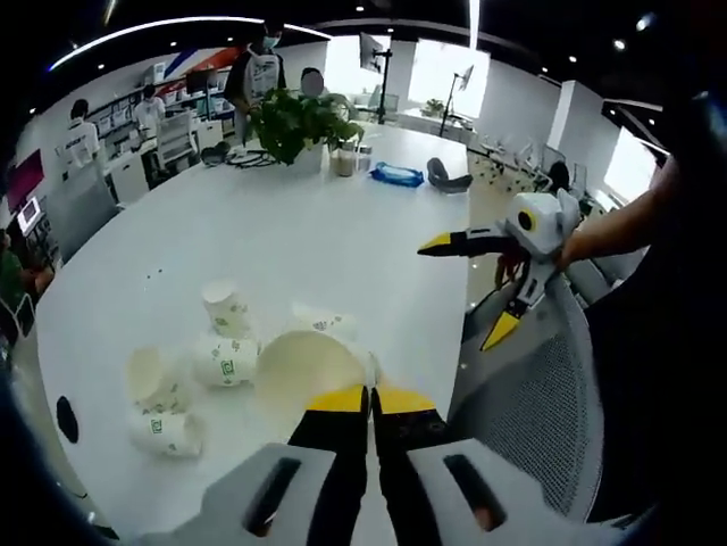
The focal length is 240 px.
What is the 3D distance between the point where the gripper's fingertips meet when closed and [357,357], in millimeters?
12

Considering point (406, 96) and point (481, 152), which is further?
point (406, 96)

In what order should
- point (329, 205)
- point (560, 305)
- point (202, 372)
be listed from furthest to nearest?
point (329, 205)
point (560, 305)
point (202, 372)

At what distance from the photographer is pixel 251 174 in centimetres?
74.7

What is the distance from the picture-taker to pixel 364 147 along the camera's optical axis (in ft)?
2.531

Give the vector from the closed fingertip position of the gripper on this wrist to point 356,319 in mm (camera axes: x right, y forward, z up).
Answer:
(-18, 243, -22)

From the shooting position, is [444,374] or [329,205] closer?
[444,374]

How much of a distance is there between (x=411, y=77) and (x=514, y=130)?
258.3 cm

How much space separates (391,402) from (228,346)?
0.778 feet

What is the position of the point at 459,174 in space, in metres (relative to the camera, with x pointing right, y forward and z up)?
(0.400, 0.950, 0.432)

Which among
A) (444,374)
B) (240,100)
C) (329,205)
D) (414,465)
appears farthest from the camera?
(240,100)

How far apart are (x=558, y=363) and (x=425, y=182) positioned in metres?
0.739

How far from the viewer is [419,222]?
0.598 metres

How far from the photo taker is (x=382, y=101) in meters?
1.796

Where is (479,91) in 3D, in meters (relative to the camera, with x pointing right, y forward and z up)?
(2.412, 3.711, 3.930)

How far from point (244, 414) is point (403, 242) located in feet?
1.463

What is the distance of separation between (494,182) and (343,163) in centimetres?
372.7

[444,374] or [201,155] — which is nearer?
[444,374]

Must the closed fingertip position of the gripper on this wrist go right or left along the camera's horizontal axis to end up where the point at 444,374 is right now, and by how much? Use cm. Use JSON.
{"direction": "right", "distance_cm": 11.1}

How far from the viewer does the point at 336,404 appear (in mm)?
86

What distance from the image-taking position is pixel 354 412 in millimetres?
81

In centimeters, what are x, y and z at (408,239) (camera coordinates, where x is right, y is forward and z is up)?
(8.9, 53.5, 7.4)

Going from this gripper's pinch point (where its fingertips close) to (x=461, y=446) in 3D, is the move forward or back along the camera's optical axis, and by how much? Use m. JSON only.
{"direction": "back", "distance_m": 0.072}

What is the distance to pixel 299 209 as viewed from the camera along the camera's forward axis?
585mm

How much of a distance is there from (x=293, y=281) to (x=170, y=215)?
523 mm

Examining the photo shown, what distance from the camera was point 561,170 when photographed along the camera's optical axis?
6.211 feet

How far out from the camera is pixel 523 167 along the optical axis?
338.9 cm
